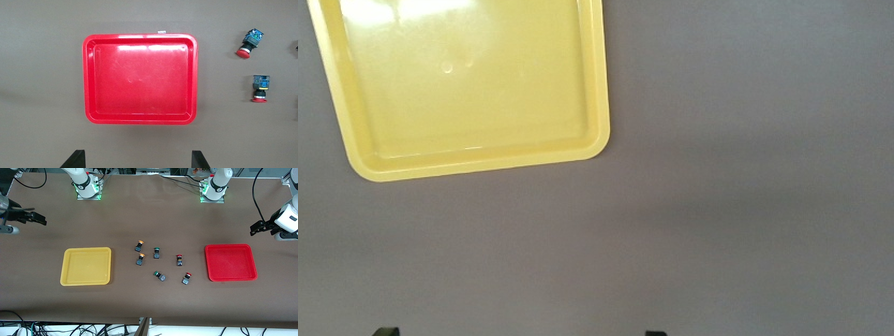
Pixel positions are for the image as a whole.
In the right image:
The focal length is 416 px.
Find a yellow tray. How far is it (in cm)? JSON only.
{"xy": [348, 143], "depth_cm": 51.9}
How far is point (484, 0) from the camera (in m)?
0.500
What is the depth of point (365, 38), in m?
0.508
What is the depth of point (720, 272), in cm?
61.6
